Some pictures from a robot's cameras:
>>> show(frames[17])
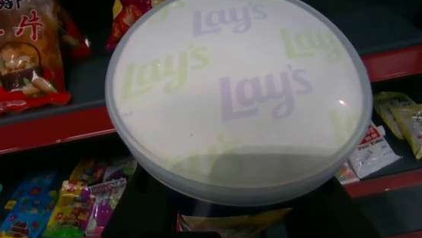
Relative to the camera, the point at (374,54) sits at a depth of 36.2 cm.
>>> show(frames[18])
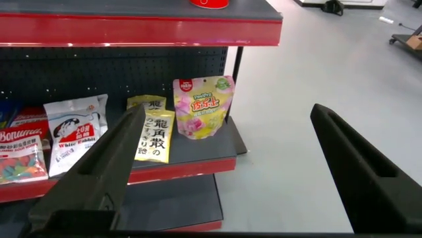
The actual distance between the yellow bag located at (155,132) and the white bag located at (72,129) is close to 23.0 cm.
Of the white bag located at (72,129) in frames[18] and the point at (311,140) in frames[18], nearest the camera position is the white bag located at (72,129) in frames[18].
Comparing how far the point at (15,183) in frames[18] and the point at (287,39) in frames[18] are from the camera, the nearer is the point at (15,183) in frames[18].
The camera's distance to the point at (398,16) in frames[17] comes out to 42.8 cm.
